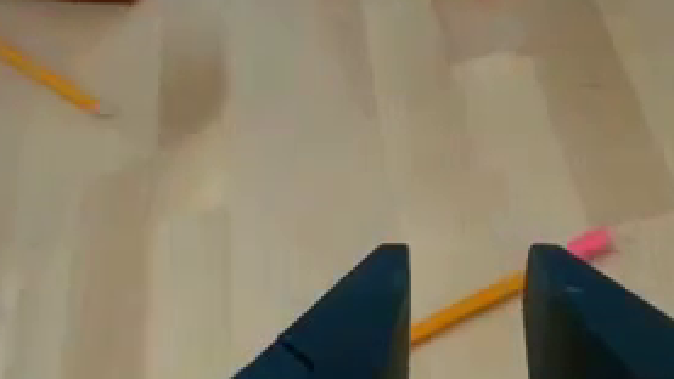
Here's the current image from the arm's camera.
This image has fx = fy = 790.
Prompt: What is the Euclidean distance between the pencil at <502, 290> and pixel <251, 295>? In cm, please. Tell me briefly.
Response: ~13.2 cm

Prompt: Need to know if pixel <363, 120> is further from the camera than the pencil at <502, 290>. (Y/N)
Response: Y

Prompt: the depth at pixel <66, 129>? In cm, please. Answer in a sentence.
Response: That's 53.7 cm.

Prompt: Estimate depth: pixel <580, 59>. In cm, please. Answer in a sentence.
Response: That's 43.9 cm.

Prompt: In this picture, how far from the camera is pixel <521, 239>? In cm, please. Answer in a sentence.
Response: The camera is 39.1 cm from pixel <521, 239>.

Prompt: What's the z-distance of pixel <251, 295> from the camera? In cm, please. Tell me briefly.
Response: Close to 42.2 cm.

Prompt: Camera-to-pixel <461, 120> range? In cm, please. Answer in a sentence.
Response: I'd say 44.3 cm.

